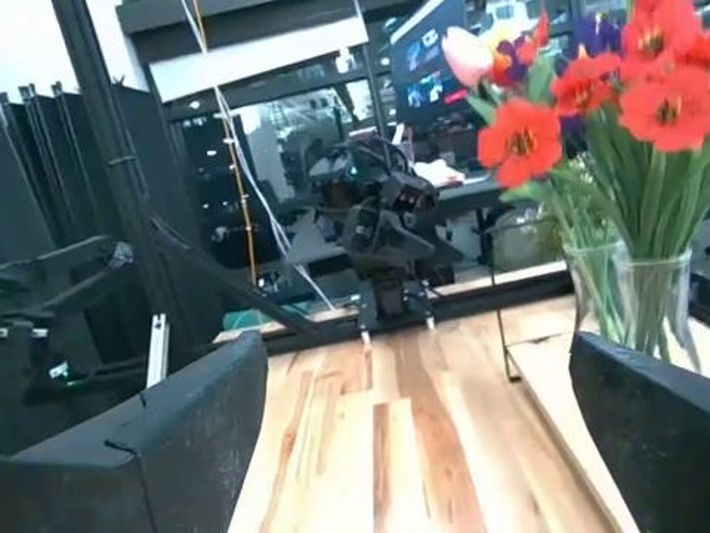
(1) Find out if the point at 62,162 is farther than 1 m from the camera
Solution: yes
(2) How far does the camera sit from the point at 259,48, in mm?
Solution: Close to 3363 mm.
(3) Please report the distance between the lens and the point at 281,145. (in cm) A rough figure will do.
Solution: Roughly 351 cm.
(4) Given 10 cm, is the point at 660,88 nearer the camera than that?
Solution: no
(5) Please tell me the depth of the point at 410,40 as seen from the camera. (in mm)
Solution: It's about 1443 mm away.
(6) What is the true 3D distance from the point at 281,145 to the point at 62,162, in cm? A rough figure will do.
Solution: Just about 142 cm.
